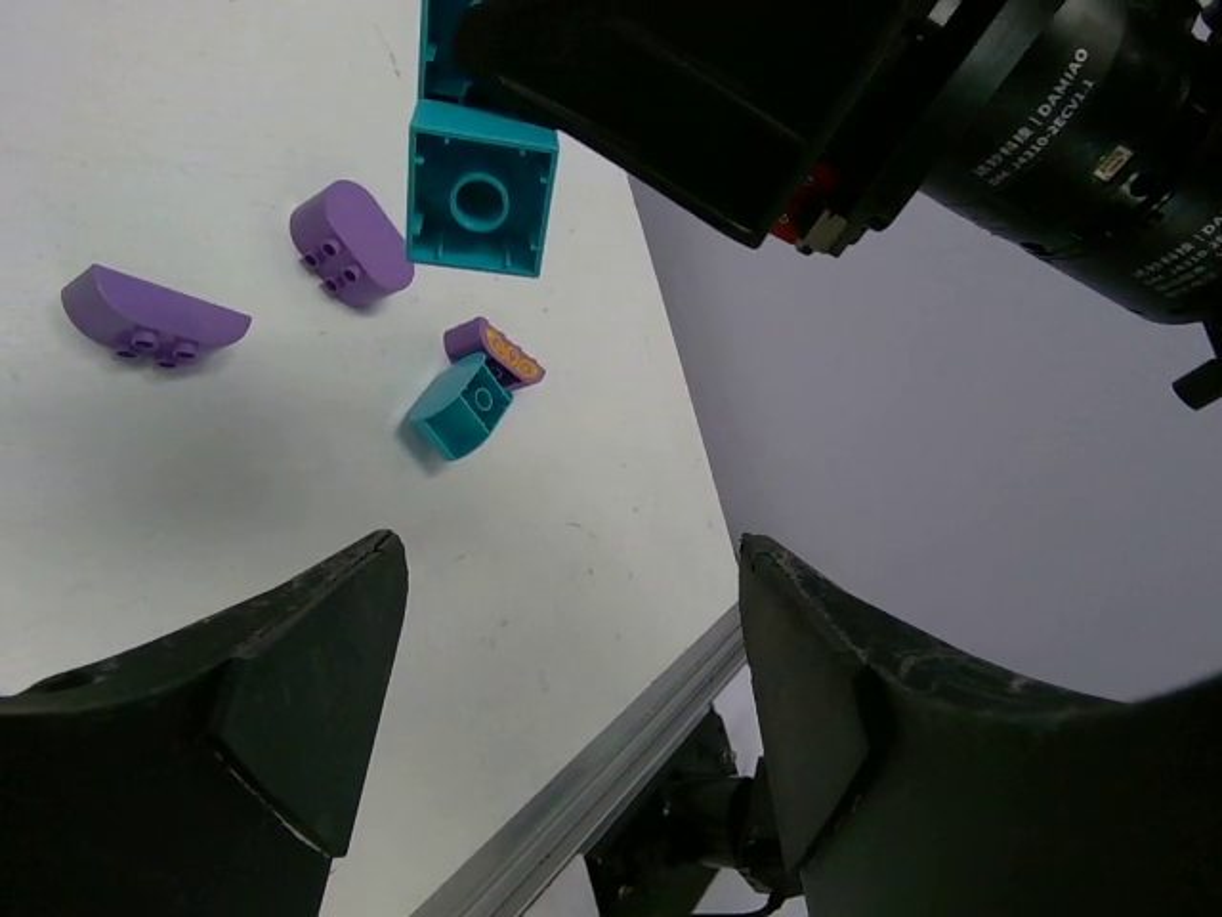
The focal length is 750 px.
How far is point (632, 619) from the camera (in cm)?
58.2
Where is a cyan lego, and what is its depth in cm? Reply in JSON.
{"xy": [461, 409], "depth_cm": 41.5}
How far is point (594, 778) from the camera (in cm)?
50.7
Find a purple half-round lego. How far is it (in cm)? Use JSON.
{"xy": [346, 237], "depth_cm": 38.3}
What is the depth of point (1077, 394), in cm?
61.1
